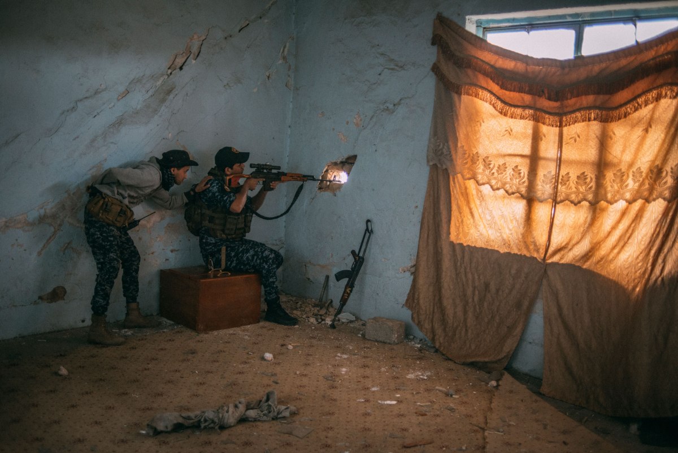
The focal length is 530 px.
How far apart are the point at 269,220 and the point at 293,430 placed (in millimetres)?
2932

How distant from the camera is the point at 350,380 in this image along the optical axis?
3664 mm

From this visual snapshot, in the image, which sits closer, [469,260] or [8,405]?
[8,405]

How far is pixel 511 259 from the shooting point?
12.7 feet

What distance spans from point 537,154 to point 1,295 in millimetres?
3999

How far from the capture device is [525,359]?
154 inches

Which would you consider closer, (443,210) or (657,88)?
(657,88)

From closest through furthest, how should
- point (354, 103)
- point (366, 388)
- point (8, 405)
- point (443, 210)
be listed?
point (8, 405), point (366, 388), point (443, 210), point (354, 103)

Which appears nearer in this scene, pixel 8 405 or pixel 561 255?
pixel 8 405

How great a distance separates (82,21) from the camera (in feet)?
13.1

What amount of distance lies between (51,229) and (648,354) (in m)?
4.25

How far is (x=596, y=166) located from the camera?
11.3 ft

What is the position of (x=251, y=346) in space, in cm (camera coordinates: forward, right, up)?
(418, -69, -96)

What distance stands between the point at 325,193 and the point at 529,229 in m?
2.12

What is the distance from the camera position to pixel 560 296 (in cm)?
364

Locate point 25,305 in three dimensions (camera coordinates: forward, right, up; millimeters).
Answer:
(3982, -2375, -595)

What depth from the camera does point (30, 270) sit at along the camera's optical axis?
3.98 m

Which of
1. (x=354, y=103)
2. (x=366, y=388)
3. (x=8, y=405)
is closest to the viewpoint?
(x=8, y=405)

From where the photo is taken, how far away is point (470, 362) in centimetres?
404

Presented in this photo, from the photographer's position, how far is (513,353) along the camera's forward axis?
3982 mm

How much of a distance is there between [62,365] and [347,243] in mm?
2565

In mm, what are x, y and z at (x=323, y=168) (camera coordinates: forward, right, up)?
(5215, -154, 572)

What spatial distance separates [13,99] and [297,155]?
2574 mm
